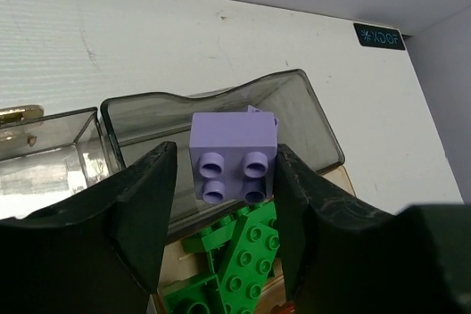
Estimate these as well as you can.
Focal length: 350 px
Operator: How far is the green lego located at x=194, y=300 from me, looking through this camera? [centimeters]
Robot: 18.3 centimeters
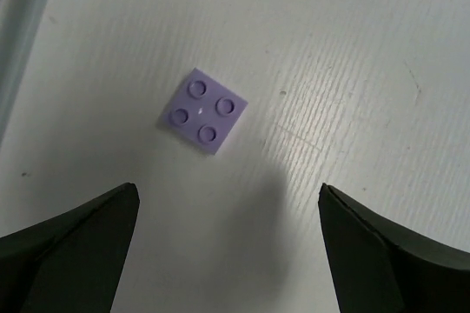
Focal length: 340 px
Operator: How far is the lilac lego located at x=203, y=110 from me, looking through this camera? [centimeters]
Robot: 16.7 centimeters
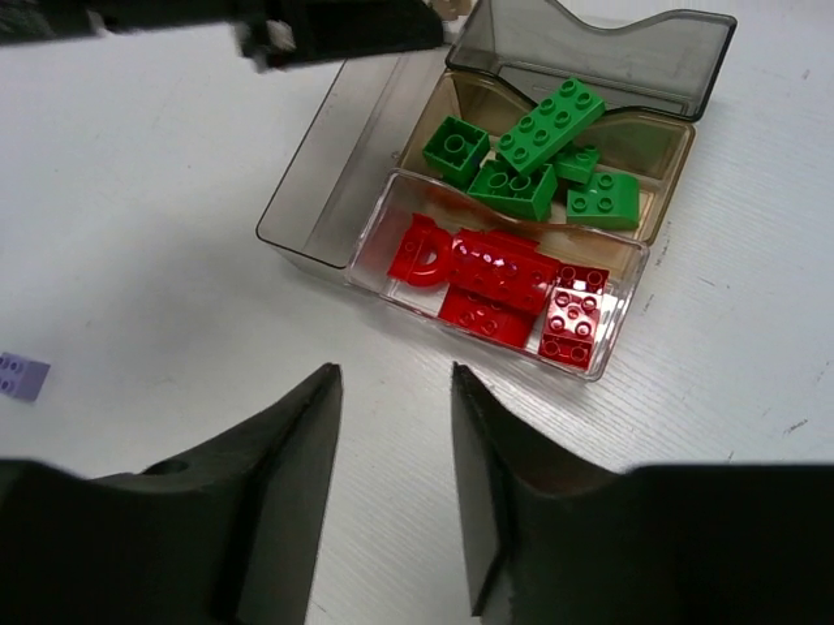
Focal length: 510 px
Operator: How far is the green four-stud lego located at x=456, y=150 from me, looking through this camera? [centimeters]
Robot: 32.7 centimeters
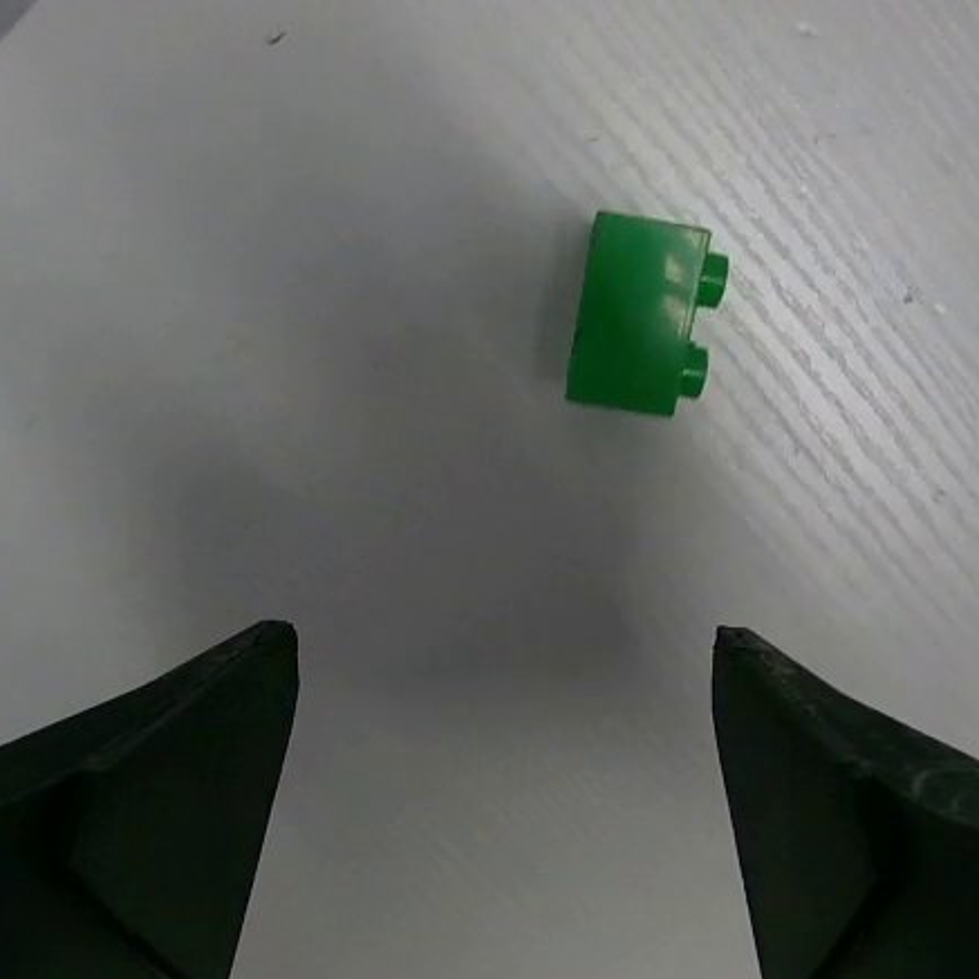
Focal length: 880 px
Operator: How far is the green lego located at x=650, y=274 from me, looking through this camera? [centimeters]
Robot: 14.5 centimeters
